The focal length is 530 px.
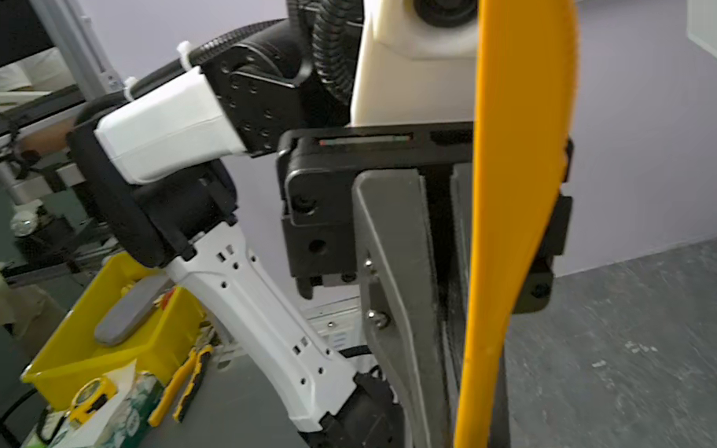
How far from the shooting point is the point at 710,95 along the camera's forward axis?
25.48 inches

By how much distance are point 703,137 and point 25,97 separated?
99.5 cm

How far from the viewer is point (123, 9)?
0.693 metres

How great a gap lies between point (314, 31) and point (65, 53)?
0.587 m

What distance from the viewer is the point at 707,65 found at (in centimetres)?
63.0

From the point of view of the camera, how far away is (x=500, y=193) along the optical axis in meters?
0.075

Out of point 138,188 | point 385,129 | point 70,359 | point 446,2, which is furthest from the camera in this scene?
point 70,359

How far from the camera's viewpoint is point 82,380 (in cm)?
84.6

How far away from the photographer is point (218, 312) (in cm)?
50.3

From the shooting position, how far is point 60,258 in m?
1.316

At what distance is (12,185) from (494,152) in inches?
36.78

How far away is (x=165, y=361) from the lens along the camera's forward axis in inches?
33.85

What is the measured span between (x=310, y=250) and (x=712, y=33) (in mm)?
588

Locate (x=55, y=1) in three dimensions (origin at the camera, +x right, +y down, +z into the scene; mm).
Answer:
(-348, -250, 677)

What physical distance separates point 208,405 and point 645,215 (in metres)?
0.683

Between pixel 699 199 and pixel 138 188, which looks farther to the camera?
pixel 699 199

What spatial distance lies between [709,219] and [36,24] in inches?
39.45

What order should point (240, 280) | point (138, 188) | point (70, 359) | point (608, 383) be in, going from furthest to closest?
point (70, 359)
point (608, 383)
point (240, 280)
point (138, 188)

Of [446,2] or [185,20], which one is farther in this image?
[185,20]

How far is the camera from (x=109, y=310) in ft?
3.356

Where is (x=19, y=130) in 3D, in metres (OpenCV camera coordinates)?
(-0.460, -0.126, 0.821)

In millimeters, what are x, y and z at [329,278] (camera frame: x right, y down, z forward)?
(-9, 19, 212)

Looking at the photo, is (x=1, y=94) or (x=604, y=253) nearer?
(x=604, y=253)
